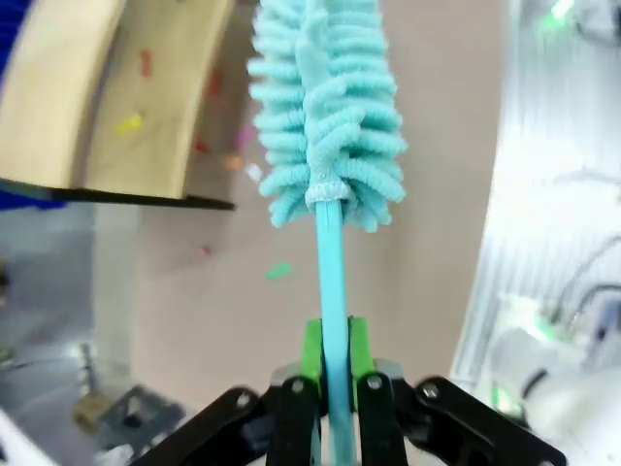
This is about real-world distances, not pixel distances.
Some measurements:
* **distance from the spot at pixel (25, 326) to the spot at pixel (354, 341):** 299.0 centimeters
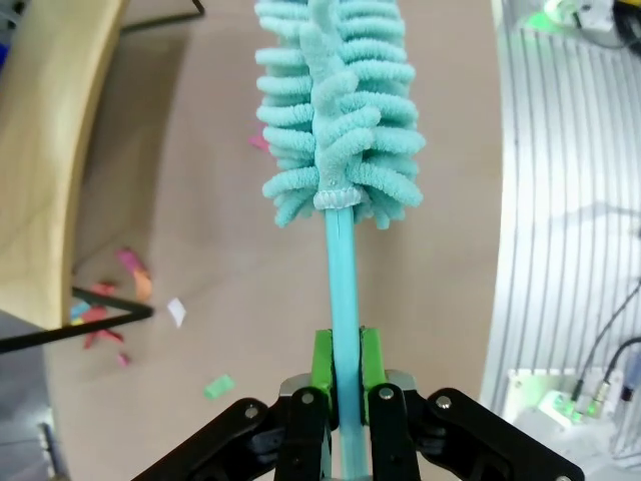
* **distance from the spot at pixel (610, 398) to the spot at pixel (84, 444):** 87.3 centimeters
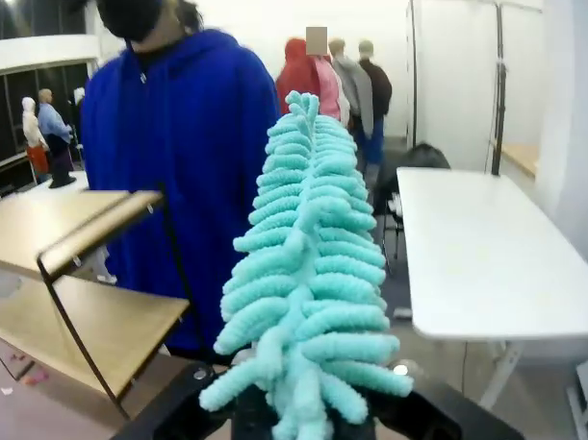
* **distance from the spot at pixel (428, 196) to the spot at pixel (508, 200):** 34.6 centimeters
